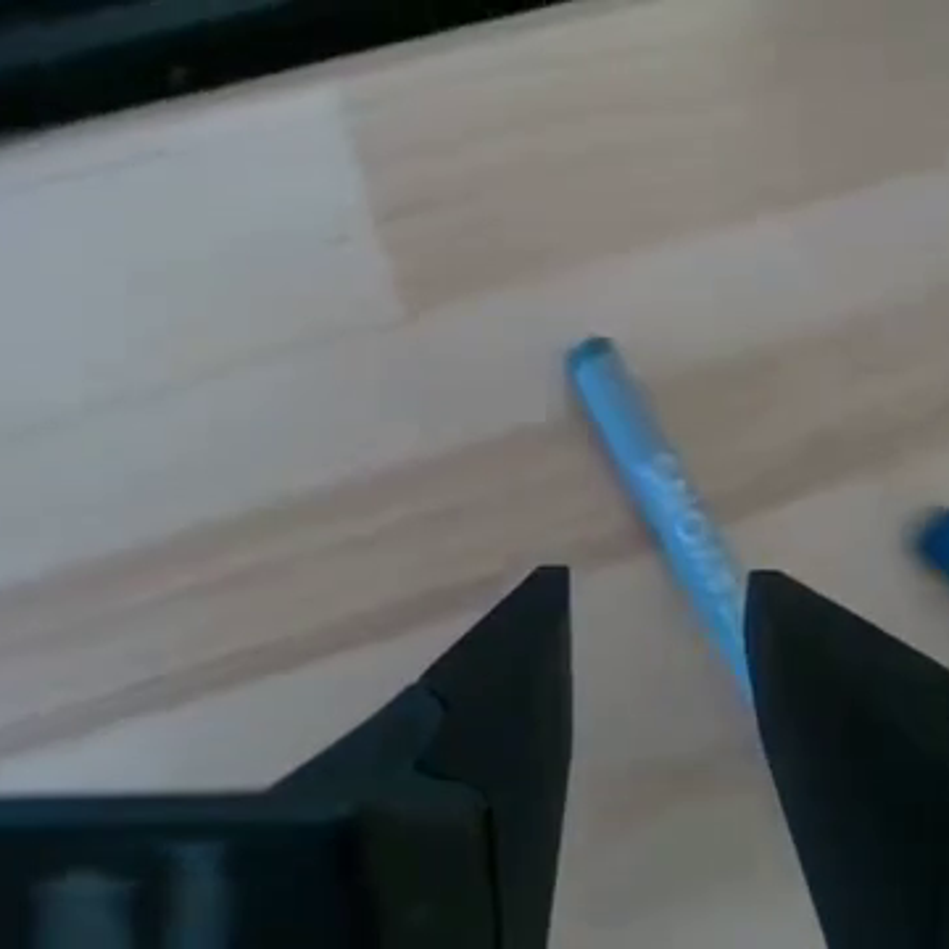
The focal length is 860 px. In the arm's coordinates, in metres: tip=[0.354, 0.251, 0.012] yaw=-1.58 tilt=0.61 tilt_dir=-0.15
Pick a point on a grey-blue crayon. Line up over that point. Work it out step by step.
Grey-blue crayon: at (707, 575)
Where the gripper would land: (647, 629)
Offset right in the picture ~ 0.008 m
Offset up in the picture ~ 0.008 m
Picture right, in the arm's axes = (cos(yaw), sin(yaw)) = (cos(-1.58), sin(-1.58)) = (-0.009, -1.000)
Picture up, in the arm's axes = (-sin(yaw), cos(yaw)) = (1.000, -0.009)
Move = offset right * picture right + offset up * picture up = 0.008 * (-0.009, -1.000) + 0.008 * (1.000, -0.009) = (0.008, -0.008) m
New position = tip + move = (0.354, 0.251) + (0.008, -0.008) = (0.362, 0.243) m
Distance to move = sqrt(0.008**2 + (-0.008)**2) = 0.011 m
Already lined up (within 0.02 m)? 0.011 < 0.02, so yes
